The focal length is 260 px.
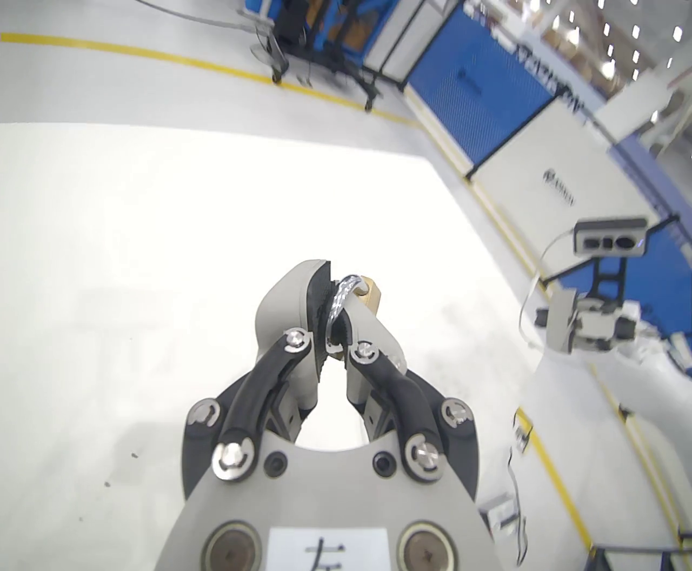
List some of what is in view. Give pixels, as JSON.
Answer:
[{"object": "small brass padlock", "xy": [373, 292]}]

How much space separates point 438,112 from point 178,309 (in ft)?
11.997

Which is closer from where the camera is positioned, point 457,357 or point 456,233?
point 457,357

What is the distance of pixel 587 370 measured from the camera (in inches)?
96.43

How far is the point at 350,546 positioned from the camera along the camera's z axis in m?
0.048

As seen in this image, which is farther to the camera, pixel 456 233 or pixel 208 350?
pixel 456 233

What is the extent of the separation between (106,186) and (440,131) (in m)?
3.562

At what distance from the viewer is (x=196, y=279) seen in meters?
0.258

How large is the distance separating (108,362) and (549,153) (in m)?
3.355

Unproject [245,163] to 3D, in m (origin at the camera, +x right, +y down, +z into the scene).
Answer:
(-0.127, -0.173, 0.360)

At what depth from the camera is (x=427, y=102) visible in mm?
2985

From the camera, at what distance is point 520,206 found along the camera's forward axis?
2662mm

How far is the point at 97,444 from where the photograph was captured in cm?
17.2

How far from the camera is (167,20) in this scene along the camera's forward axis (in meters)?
1.538

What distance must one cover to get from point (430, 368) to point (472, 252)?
0.375 meters

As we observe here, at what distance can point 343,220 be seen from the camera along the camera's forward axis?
418 mm

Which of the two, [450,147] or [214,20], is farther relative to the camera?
[450,147]

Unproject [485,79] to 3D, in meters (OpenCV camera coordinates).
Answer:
(1.538, -2.117, 2.504)
